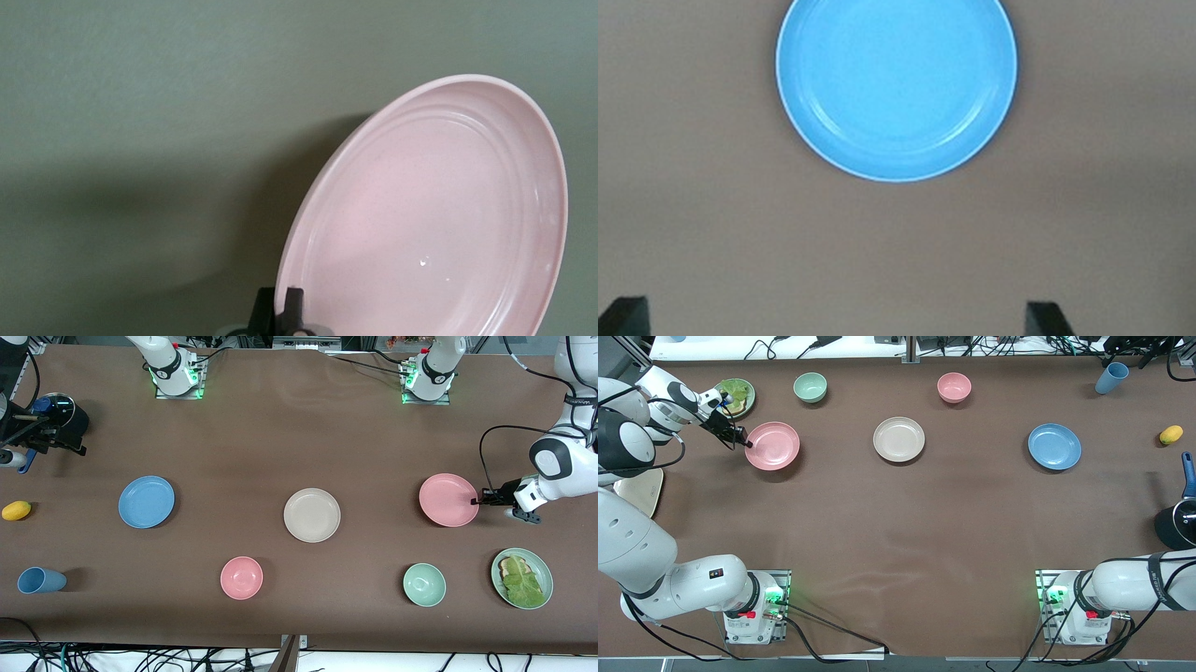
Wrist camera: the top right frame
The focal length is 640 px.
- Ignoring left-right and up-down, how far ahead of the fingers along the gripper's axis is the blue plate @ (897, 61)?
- 38.3cm
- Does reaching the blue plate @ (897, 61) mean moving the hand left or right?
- Right
